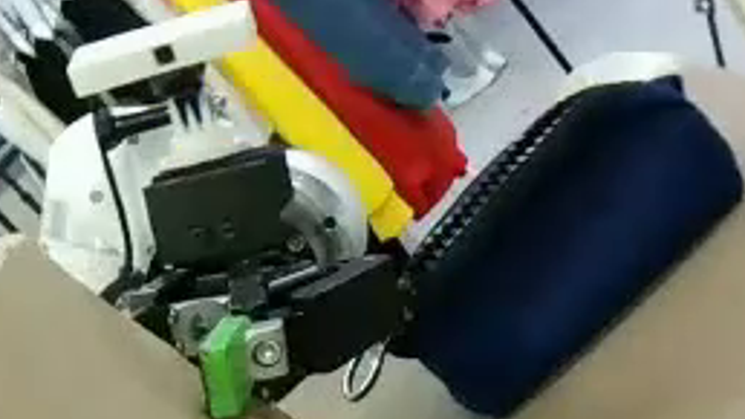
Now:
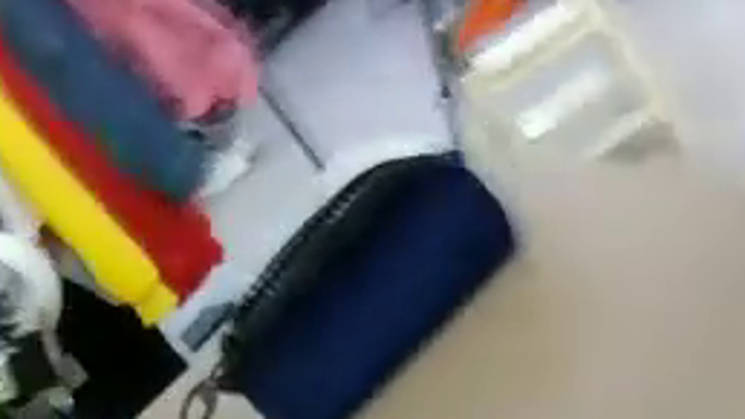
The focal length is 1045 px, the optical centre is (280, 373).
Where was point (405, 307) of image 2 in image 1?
[611, 258]
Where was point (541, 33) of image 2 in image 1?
out of view
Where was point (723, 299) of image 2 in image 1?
out of view
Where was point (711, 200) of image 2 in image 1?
out of view
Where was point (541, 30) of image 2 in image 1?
out of view
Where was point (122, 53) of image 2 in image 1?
out of view
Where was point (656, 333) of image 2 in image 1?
out of view
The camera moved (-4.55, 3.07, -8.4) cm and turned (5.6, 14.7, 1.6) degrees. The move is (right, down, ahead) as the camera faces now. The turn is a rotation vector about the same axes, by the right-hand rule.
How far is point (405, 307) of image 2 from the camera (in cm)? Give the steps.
In image 1: (611, 258)
Lens distortion: too large to triangulate
Depth ~ 65.2 cm
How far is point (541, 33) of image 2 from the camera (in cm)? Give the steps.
In image 1: out of view, so can't triangulate
Depth ~ 251.1 cm
